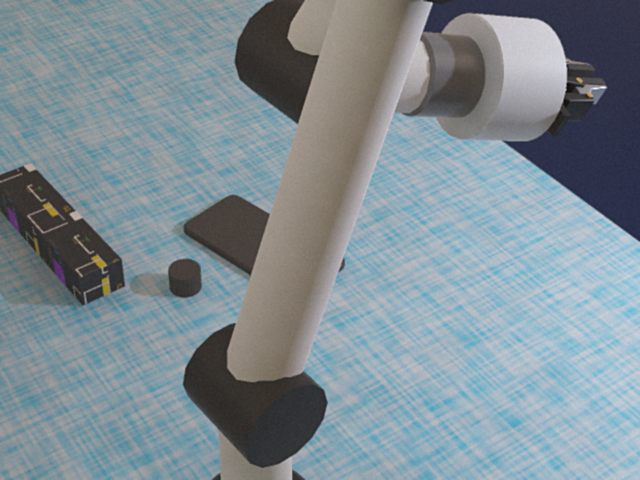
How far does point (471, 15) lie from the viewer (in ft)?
2.426

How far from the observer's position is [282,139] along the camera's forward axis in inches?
48.17

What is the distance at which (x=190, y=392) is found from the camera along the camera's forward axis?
2.425 feet

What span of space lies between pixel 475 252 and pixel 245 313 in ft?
1.425

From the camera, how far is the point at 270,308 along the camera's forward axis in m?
0.685

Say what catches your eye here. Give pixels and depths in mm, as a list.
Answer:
- box (60,235): 1039 mm

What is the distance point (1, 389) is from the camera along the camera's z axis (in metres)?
0.941

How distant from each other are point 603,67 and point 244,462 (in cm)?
225.9

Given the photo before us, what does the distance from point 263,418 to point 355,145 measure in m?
0.182

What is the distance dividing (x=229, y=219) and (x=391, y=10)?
530 millimetres

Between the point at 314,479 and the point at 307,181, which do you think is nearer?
the point at 307,181

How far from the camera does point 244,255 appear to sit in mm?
1064

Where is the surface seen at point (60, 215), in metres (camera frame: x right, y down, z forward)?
(-0.242, -0.023, 1.061)

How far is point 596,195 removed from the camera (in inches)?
94.68

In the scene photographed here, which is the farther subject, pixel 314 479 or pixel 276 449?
pixel 314 479

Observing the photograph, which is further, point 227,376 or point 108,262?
point 108,262

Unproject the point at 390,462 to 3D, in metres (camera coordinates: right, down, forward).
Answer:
(0.055, 0.174, 0.891)

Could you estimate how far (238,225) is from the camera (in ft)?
3.600
